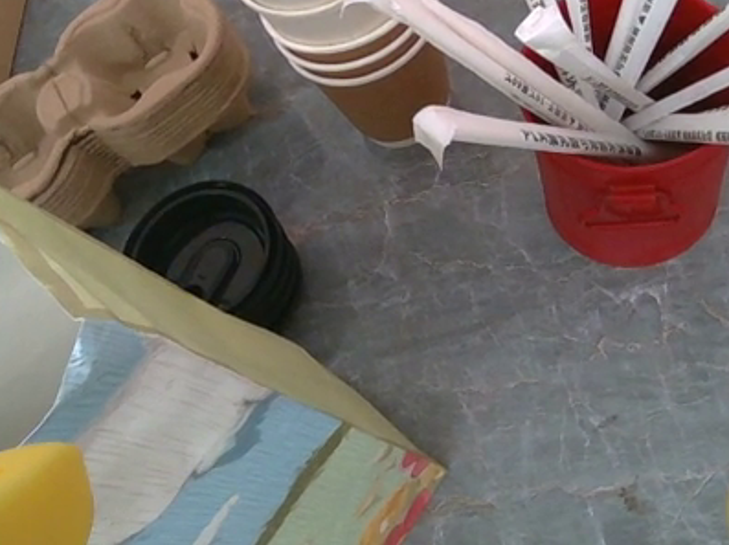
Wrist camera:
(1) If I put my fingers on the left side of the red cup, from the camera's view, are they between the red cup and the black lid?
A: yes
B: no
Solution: A
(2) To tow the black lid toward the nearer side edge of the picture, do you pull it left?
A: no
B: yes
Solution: B
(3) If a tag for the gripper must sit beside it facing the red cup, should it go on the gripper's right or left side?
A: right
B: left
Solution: A
